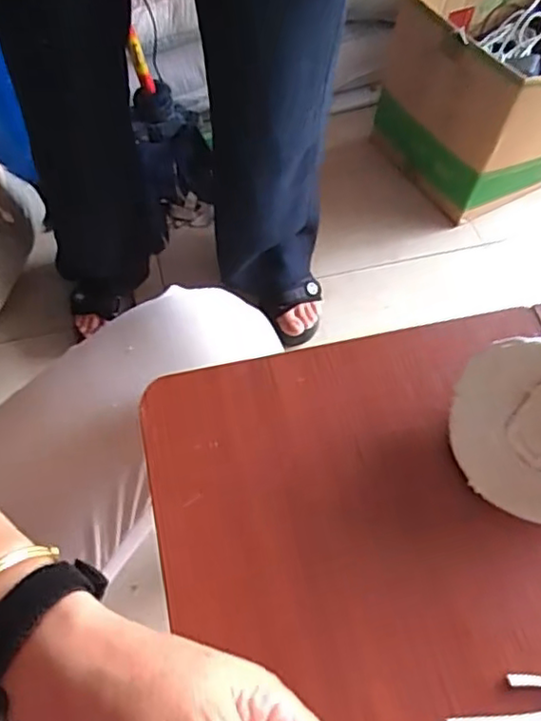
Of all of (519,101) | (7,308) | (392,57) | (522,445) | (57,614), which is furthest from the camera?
(392,57)

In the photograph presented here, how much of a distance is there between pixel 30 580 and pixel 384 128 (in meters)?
1.185

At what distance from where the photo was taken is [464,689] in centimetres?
35.1

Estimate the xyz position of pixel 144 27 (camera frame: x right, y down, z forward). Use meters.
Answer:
(-0.228, -0.608, 1.109)

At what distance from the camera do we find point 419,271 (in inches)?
45.64

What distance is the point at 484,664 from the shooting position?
356 millimetres

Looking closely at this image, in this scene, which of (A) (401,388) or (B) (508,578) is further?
(A) (401,388)

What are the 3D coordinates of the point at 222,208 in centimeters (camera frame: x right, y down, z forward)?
(-9.0, -28.8, 117.1)

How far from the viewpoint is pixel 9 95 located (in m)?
1.190

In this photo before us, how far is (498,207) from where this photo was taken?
48.52 inches

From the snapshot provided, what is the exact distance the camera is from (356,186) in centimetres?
125.8

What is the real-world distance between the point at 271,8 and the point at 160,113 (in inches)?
23.65

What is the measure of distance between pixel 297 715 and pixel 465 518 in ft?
0.564

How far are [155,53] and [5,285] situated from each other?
1.748 feet

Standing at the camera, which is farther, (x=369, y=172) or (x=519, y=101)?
(x=369, y=172)

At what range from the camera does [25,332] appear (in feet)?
3.459

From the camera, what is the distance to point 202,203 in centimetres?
119.3

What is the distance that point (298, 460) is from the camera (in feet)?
1.327

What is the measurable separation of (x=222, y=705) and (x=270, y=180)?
0.720 meters

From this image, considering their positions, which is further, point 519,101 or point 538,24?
point 538,24

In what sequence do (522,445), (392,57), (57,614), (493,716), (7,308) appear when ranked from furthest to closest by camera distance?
1. (392,57)
2. (7,308)
3. (522,445)
4. (493,716)
5. (57,614)

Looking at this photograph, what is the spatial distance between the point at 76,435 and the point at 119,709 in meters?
0.240

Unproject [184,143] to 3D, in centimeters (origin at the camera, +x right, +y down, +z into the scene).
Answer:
(-17.0, -43.3, 123.3)
